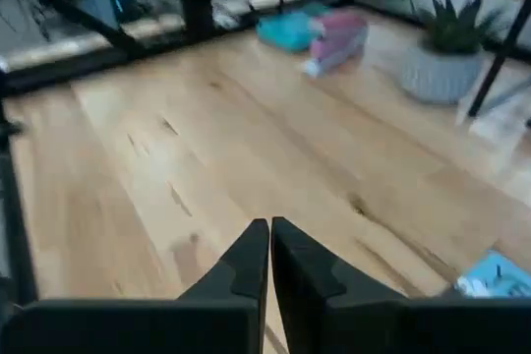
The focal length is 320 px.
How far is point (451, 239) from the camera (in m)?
0.282
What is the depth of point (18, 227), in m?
0.312
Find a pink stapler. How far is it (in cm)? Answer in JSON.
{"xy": [340, 28], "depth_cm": 49.0}
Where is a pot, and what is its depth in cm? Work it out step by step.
Location: (439, 75)
Endpoints: (437, 102), (442, 54)
Size in the image = √((442 − 437)² + (102 − 54)²) = 48 px
Physical size ≈ 6.1 cm
Distance from the camera = focal length × physical size / size in the image = 320 × 6.1 / 48 = 40.7 cm
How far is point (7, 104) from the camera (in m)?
0.478
